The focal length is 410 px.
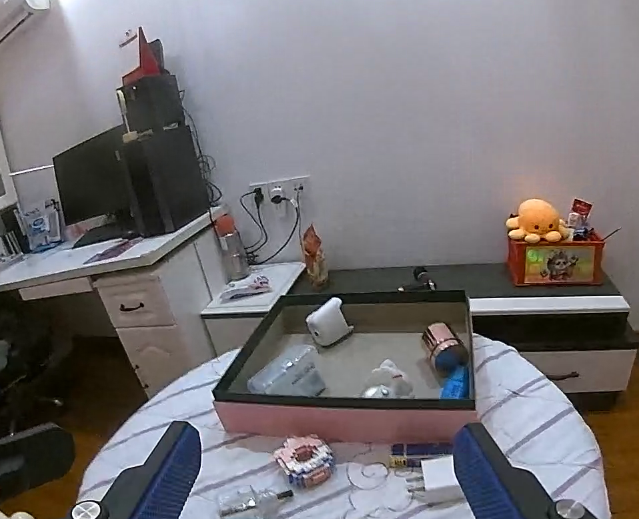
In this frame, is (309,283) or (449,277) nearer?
(449,277)

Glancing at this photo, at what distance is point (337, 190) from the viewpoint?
5.060 ft

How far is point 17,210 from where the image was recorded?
2.022 metres

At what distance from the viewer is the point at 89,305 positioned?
2.214 m

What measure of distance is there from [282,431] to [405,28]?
1.354 metres

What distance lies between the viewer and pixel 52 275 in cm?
136.2

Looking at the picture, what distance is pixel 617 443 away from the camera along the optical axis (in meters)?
0.972

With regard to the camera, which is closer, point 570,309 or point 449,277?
point 570,309

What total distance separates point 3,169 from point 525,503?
2779 millimetres

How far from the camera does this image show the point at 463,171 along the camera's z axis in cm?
139.5

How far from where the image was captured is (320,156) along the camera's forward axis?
1.512m

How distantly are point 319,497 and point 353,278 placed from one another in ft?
4.017

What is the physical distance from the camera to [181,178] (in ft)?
4.802

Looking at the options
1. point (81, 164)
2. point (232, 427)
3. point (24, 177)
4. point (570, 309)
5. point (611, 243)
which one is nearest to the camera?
point (232, 427)

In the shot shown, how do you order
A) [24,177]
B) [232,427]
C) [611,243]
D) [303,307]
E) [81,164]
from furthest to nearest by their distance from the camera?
[24,177], [81,164], [611,243], [303,307], [232,427]

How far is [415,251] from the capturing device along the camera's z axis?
1.546 m

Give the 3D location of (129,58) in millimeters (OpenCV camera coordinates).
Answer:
(-687, -768, 1277)

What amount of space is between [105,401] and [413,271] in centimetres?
156.1

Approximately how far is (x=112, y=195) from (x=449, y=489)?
172.3cm

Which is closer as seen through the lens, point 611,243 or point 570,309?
point 570,309

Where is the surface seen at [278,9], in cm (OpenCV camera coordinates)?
(-15.2, -94.7, 133.2)

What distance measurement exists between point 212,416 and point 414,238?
3.946 ft

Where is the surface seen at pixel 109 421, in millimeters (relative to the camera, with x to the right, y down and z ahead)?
(-964, 701, 1590)
